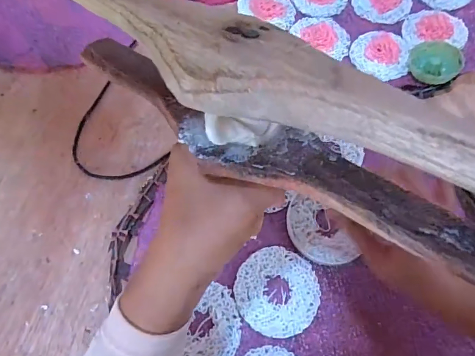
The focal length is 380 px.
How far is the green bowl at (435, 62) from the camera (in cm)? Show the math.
Edges: (407, 62), (464, 62)
Actual size ≈ 7.0 cm
Apparent size = 464 − 407 = 57 px
Distance from the camera = focal length × actual size / apparent size = 380 × 7.0 / 57 = 46.7 cm
